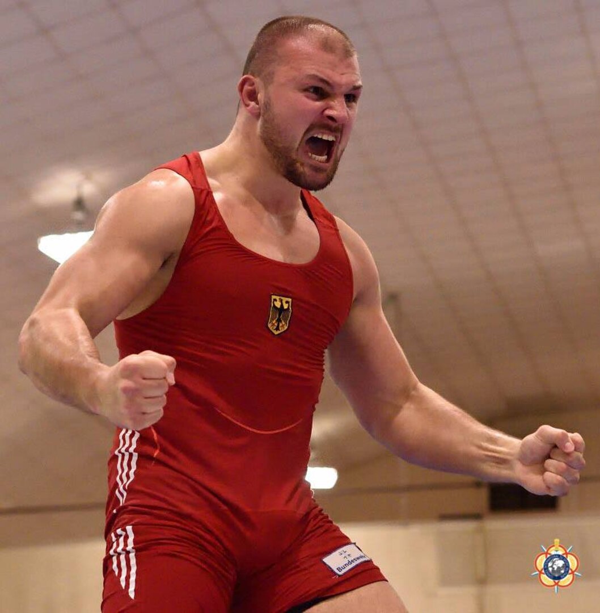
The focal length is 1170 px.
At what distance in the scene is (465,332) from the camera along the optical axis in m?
16.1

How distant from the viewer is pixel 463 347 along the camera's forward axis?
1672 centimetres

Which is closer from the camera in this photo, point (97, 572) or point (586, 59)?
point (97, 572)

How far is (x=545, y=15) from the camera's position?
332 inches

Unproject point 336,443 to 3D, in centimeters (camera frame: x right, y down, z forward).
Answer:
(63, 236, 2028)

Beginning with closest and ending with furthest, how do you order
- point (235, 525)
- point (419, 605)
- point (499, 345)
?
1. point (235, 525)
2. point (419, 605)
3. point (499, 345)

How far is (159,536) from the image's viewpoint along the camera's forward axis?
7.58 feet

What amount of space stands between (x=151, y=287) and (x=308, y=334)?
37cm

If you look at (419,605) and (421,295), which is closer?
(419,605)

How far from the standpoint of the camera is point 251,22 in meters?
8.28

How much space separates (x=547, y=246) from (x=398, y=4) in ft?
17.9

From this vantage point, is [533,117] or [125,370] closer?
[125,370]

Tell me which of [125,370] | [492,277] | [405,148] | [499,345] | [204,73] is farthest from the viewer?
[499,345]

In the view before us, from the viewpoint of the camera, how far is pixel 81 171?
33.6 ft

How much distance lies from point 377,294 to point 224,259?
0.56 metres

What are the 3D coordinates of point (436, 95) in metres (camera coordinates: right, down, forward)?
(1.11, -1.73, 9.57)

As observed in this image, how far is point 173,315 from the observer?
2449mm

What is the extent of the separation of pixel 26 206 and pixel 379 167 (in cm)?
327

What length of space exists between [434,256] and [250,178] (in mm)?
10738

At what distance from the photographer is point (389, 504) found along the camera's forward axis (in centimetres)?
2098

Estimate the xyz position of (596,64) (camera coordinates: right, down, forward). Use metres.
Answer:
(2.31, -1.88, 9.10)

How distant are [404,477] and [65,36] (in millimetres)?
14605

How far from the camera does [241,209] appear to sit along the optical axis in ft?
8.56
